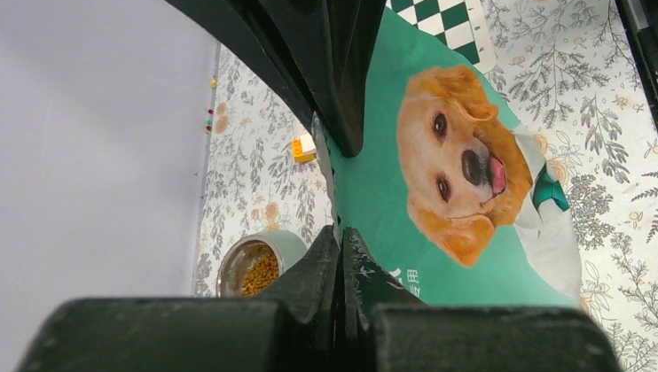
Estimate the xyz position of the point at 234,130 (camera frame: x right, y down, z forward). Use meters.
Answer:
(-0.187, -0.110, 0.768)

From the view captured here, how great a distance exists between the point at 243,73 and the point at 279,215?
1.141 feet

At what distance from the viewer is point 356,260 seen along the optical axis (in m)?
0.107

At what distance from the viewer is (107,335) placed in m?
0.033

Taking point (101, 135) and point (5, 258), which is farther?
point (101, 135)

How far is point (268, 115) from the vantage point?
0.723m

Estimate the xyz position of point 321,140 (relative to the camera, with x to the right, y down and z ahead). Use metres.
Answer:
(-0.003, -0.017, 0.139)

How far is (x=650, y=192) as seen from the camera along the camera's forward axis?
0.362 m

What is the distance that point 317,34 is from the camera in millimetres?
101

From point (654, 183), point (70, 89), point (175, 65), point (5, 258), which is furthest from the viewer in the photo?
point (175, 65)

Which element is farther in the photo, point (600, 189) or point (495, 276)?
point (600, 189)

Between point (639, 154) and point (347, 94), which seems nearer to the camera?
point (347, 94)

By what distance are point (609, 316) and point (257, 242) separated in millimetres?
446

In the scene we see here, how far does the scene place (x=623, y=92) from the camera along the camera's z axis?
1.313 ft

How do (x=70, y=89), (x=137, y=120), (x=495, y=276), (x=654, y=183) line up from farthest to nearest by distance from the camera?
(x=137, y=120) > (x=70, y=89) > (x=654, y=183) > (x=495, y=276)

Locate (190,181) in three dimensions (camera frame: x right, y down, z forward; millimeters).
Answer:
(-278, -10, 778)

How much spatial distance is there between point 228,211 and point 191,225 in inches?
3.86

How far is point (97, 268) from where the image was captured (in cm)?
60.0

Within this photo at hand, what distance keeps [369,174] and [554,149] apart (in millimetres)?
347

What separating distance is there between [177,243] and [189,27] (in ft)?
1.593

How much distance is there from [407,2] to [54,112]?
576 mm

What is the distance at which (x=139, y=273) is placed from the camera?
65.1 cm

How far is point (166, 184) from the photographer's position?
73.1cm
